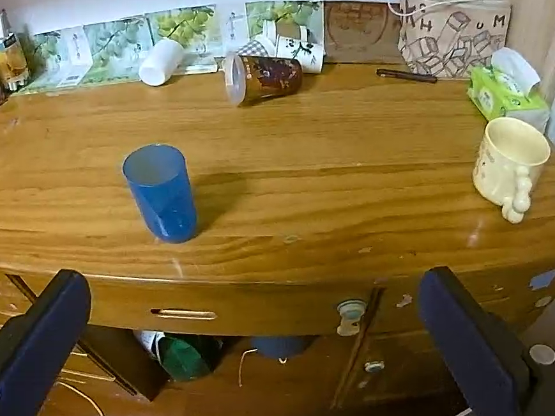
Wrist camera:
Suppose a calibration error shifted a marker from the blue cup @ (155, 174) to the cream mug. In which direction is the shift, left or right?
Right

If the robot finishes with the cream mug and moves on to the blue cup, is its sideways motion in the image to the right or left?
Left

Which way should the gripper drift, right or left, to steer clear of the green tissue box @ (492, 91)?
Left

